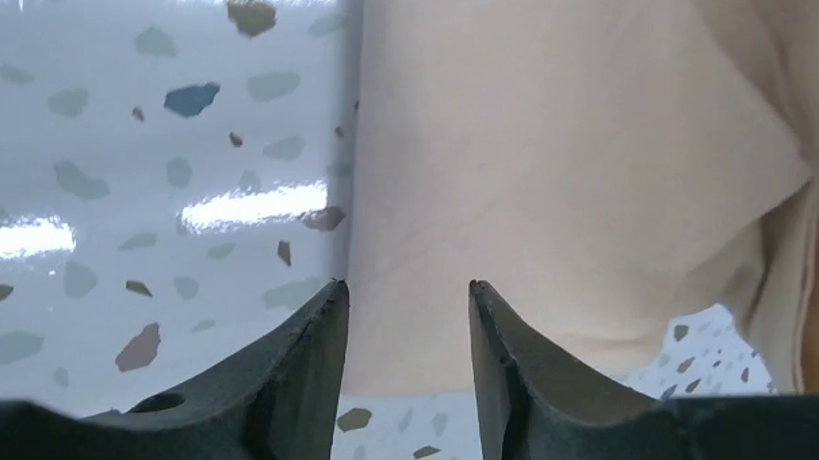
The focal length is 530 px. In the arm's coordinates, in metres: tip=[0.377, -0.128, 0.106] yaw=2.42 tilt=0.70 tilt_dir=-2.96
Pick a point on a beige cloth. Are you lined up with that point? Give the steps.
Beige cloth: pixel (612, 61)
Spot straight below the gripper: (314, 196)
Gap right in the picture ≈ 0.155 m
Gap up in the picture ≈ 0.055 m
Picture right, in the arm's axes = (cos(yaw), sin(yaw)) = (cos(2.42), sin(2.42)) = (-0.751, 0.661)
Picture up, in the arm's axes = (-sin(yaw), cos(yaw)) = (-0.661, -0.751)
Move = gap right × picture right + gap up × picture up = 0.155 × (-0.751, 0.661) + 0.055 × (-0.661, -0.751) = (-0.153, 0.061) m
New position = tip + move = (0.377, -0.128) + (-0.153, 0.061) = (0.224, -0.067) m
Distance to move = √((-0.153)² + 0.061²) = 0.165 m
Lined up (within 0.02 m)? 0.165 ≥ 0.02, so no
